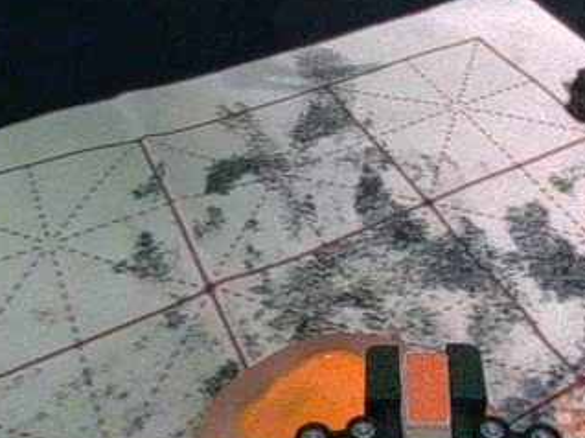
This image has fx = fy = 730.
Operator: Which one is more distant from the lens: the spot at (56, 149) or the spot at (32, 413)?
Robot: The spot at (56, 149)
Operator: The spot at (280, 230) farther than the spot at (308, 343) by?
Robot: Approx. 5.6cm
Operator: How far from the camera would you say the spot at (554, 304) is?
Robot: Approx. 26.7cm
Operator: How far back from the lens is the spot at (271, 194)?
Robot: Approx. 32.2cm
